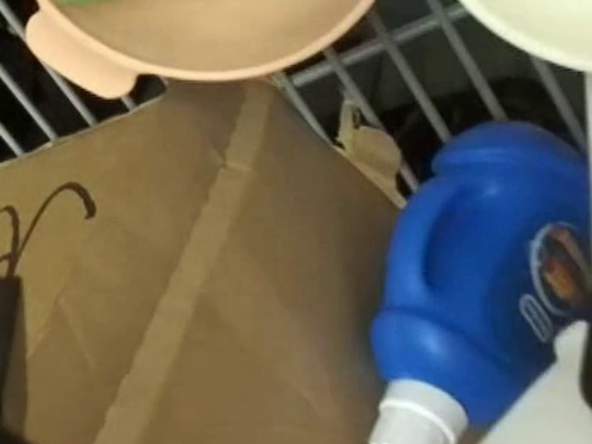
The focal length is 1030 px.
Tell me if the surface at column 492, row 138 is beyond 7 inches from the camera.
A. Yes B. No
A
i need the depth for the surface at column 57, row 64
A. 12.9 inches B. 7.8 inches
A
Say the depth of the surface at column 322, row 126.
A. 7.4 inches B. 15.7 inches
B
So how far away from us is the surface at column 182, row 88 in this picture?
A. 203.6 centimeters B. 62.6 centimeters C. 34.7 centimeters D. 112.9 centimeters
C
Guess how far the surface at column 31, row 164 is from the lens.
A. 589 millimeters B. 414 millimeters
B
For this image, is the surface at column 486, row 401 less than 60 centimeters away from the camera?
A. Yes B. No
A
